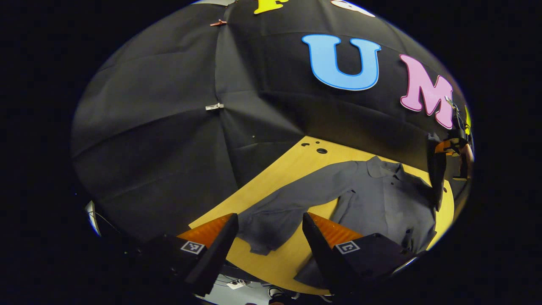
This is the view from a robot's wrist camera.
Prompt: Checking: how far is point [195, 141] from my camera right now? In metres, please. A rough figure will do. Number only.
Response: 0.58

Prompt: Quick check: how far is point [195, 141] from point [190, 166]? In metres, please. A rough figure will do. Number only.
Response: 0.15

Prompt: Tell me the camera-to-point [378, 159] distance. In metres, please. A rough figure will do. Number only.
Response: 0.47

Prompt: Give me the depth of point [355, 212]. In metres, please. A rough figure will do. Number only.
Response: 0.28

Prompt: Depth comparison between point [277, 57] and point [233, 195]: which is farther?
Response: point [277, 57]

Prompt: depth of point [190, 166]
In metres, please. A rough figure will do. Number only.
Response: 0.59

